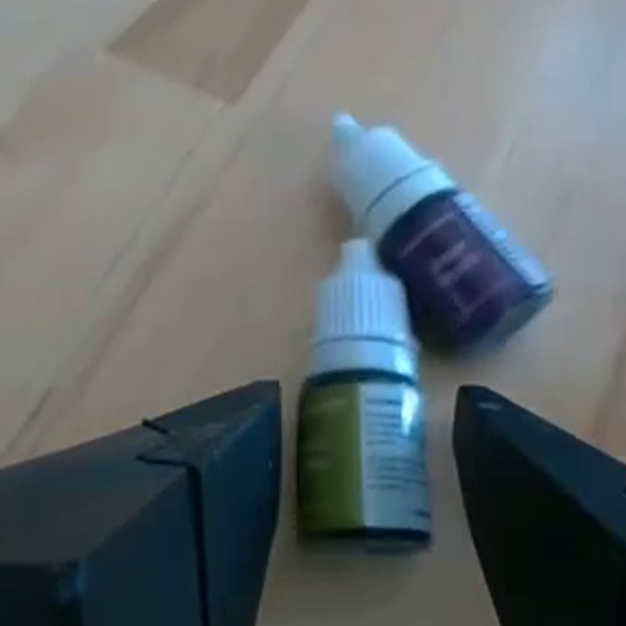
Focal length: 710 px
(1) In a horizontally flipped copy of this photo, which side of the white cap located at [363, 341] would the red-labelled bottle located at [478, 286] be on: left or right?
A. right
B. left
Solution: B
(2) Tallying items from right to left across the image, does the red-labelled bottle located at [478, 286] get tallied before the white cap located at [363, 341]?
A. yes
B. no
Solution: A
